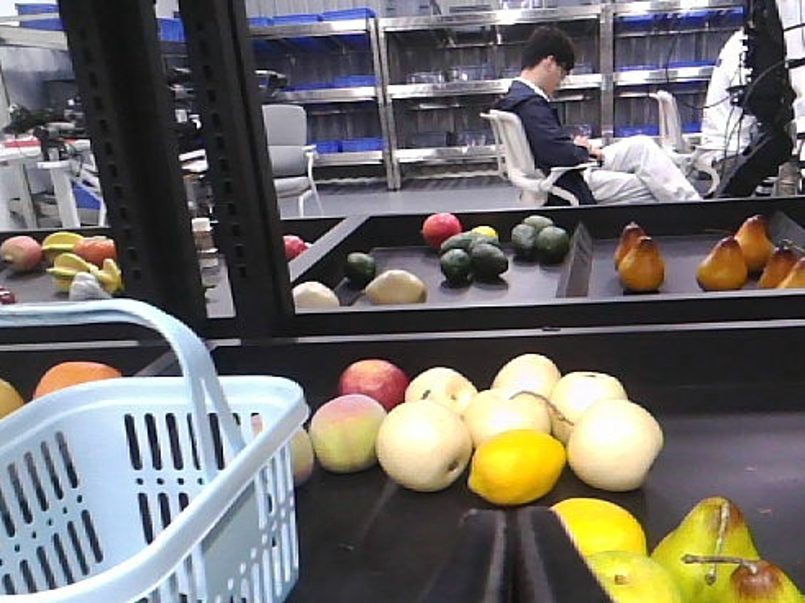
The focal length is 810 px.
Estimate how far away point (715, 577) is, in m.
0.504
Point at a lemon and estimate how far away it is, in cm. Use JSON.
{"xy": [517, 466], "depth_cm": 67.9}
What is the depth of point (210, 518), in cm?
43.1
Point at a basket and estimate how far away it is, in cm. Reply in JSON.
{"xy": [141, 523], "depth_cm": 63.2}
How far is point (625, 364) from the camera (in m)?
0.935
